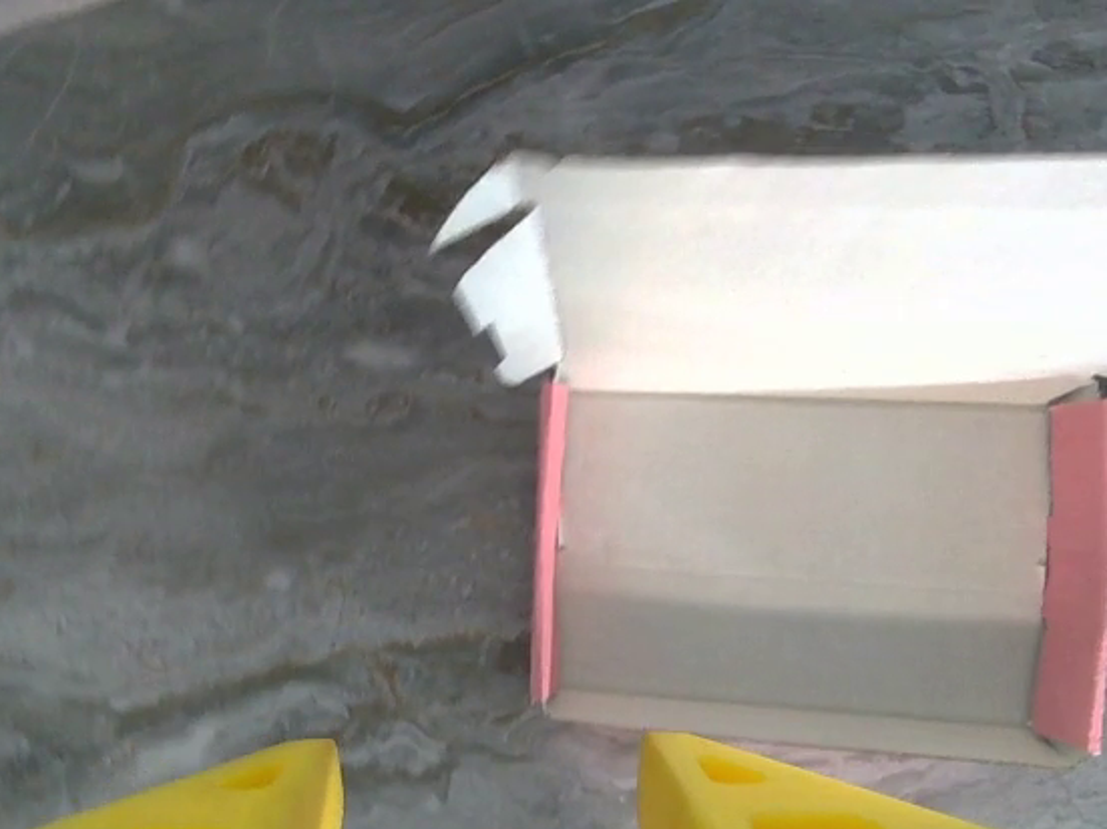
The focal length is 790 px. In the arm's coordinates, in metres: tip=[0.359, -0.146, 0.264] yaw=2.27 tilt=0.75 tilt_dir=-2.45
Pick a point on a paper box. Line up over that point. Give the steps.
Paper box: at (802, 583)
Going straight down, the gripper lands at: (483, 743)
Error right in the picture ≈ 0.134 m
Error up in the picture ≈ 0.063 m
Picture right, in the arm's axes = (cos(yaw), sin(yaw)) = (cos(2.27), sin(2.27)) = (-0.644, 0.765)
Picture up, in the arm's axes = (-sin(yaw), cos(yaw)) = (-0.765, -0.644)
Move = error right * picture right + error up * picture up = 0.134 * (-0.644, 0.765) + 0.063 * (-0.765, -0.644) = (-0.134, 0.062) m
Target = tip + move = (0.359, -0.146) + (-0.134, 0.062) = (0.225, -0.084) m
Length of the move = sqrt((-0.134)^2 + 0.062^2) = 0.148 m
Lined up to begin with (within 0.02 m)? 0.148 >= 0.02, so no
